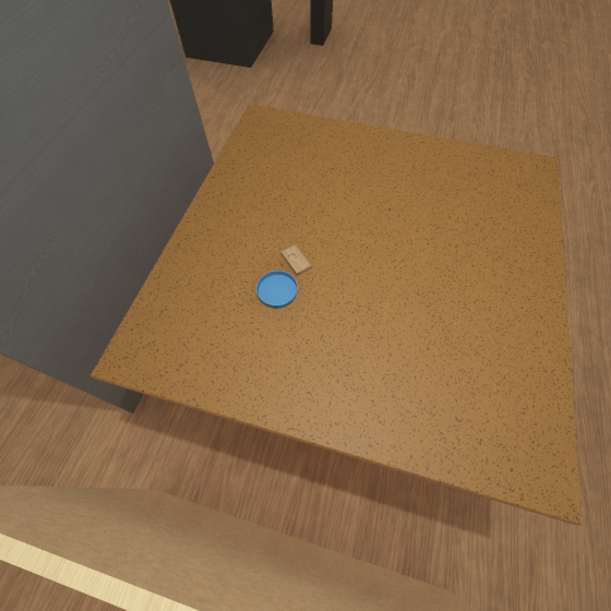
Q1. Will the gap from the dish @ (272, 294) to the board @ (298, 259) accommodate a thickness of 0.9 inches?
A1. No.

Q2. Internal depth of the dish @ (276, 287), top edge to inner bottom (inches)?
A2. 0.6 inches.

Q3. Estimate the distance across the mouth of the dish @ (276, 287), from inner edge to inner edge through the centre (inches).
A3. 3.6 inches.

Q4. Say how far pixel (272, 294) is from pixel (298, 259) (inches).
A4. 4.3 inches.

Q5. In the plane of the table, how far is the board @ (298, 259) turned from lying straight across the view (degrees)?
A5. 58 deg.

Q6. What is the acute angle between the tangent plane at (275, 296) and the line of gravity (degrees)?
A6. 90 deg.

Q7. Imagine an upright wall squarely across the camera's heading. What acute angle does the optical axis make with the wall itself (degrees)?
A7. 28 deg.

